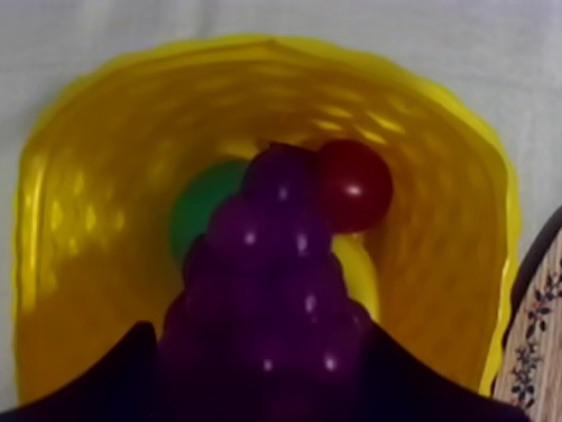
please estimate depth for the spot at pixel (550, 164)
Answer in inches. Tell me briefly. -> Around 9.8in.
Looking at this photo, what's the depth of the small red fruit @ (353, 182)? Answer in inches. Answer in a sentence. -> The small red fruit @ (353, 182) sits about 7.5in away.
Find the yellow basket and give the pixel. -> (91, 191)
